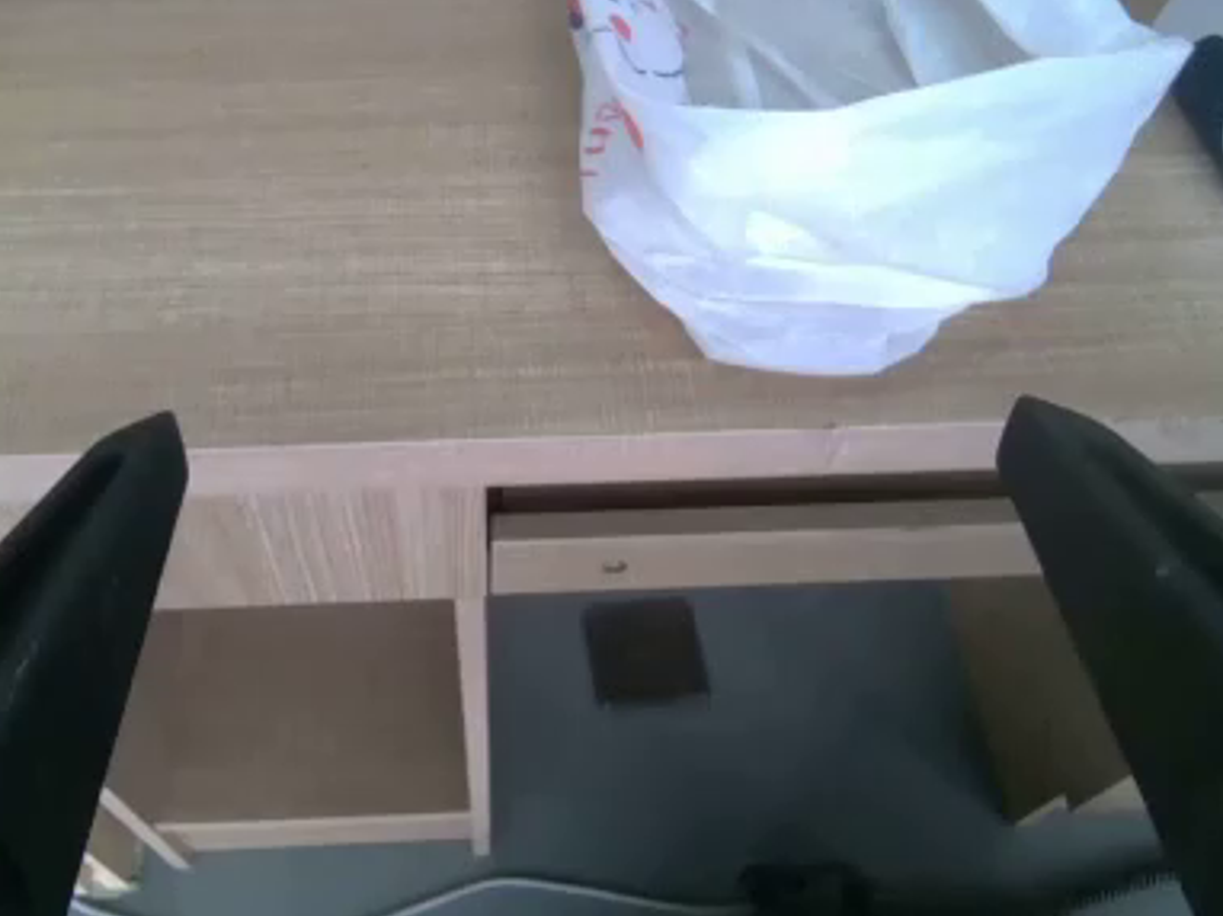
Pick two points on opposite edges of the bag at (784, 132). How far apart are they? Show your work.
True span ≈ 17.8 cm
Endpoints: (581, 132), (1134, 132)
Span in pixels = 1134 − 581 = 553 px
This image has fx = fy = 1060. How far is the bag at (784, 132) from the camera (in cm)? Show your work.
Depth = focal length × true span / span in pixels = 1060 × 17.8 / 553 = 34.1 cm
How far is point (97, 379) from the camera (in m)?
0.36
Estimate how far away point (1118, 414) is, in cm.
37.1
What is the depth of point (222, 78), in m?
0.45
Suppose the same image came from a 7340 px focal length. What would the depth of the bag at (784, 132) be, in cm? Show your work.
Depth = focal length × true span / span in pixels = 7340 × 17.8 / 553 = 236.3 cm
